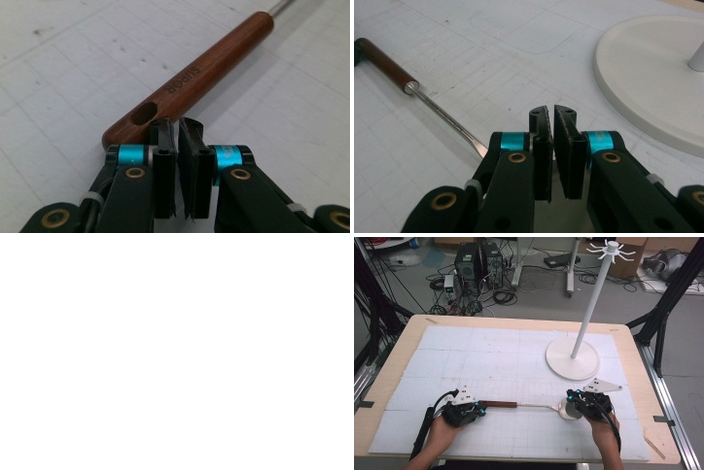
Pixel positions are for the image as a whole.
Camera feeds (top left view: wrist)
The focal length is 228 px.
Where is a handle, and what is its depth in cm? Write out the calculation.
Position in the image: (201, 70)
Opposite edges: (189, 64), (209, 89)
Span in the image = √((209 − 189)² + (89 − 64)²) = 32 px
True span ≈ 1.5 cm
Depth = focal length × true span / span in the image = 228 × 1.5 / 32 = 10.7 cm
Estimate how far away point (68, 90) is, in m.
0.131
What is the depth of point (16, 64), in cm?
13.9
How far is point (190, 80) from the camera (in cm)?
10.2
